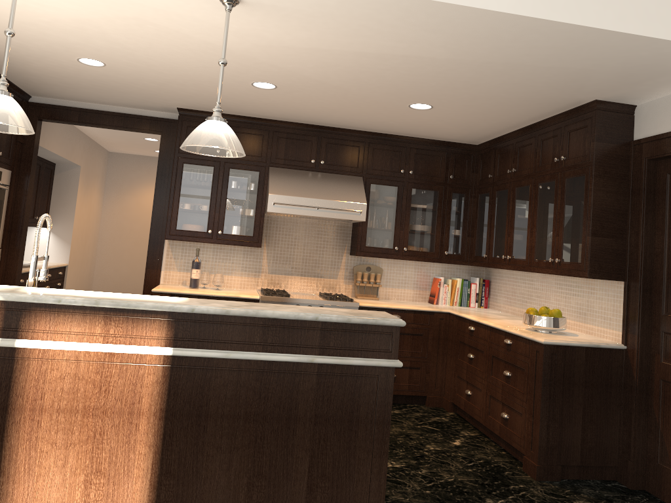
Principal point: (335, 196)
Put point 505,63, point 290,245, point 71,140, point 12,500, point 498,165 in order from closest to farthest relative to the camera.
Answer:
1. point 12,500
2. point 505,63
3. point 498,165
4. point 290,245
5. point 71,140

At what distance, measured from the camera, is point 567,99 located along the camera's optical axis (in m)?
4.14

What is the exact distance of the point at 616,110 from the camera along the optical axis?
411 cm

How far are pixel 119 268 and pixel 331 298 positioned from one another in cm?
475

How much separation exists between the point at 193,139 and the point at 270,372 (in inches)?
44.3

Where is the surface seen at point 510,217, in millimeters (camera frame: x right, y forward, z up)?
(1567, 5171, -181)

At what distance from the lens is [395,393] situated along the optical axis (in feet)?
17.6

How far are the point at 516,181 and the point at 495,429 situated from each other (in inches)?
82.1

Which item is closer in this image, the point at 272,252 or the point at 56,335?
the point at 56,335

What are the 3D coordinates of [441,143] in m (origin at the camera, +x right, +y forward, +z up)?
(1.09, 5.96, 0.55)

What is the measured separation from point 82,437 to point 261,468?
0.76 meters

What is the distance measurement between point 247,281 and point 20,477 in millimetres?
3493

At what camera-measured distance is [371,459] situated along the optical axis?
8.51 ft

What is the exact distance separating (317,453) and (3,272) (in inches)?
162

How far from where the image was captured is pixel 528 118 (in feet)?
15.6

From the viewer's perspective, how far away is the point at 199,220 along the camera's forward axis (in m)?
5.47

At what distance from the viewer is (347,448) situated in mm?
2586

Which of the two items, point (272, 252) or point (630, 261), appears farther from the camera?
point (272, 252)

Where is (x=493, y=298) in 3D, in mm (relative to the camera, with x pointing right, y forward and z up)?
(1637, 5984, -1057)

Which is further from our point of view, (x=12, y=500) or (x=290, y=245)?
(x=290, y=245)

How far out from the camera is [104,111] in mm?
5657

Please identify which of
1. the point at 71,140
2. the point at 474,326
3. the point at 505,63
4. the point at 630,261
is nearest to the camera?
the point at 505,63

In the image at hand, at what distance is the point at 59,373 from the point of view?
2.39 metres
